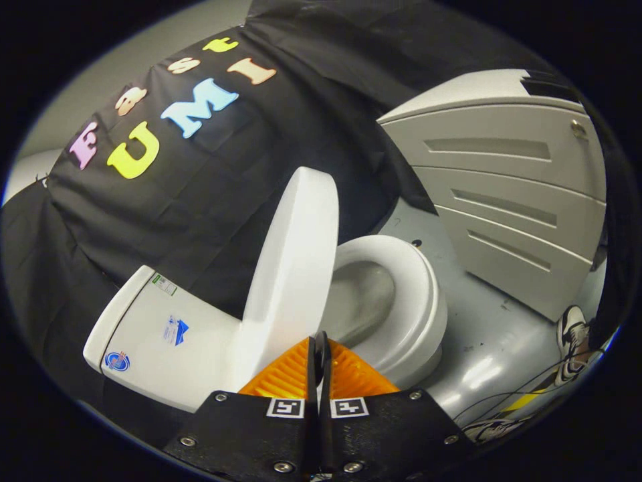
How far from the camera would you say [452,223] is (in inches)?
17.03

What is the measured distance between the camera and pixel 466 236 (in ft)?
1.352

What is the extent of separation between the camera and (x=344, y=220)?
3.436ft

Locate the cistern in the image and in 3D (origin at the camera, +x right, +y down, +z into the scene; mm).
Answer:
(155, 341), at (-275, 185, 245)

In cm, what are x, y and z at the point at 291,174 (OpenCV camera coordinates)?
(-13.1, -33.7, 92.1)

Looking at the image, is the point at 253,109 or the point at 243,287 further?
the point at 243,287

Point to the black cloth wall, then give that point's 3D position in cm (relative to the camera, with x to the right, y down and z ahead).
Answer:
[188,201], at (-58.9, -21.0, 83.9)

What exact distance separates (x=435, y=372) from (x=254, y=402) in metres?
0.585

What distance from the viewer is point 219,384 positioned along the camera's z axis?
25.9 cm

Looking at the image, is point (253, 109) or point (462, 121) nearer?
point (462, 121)

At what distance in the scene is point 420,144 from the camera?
302 millimetres

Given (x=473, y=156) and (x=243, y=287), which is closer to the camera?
(x=473, y=156)

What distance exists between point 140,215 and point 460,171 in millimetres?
1191

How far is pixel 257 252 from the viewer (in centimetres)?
98.3

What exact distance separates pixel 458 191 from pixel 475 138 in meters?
0.146

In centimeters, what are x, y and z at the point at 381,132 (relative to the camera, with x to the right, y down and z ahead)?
(27.4, -57.0, 86.4)

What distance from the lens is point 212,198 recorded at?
2.838 feet

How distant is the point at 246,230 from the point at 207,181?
31.6 cm

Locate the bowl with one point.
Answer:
(356, 301)

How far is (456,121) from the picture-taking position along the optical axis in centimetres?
19.7
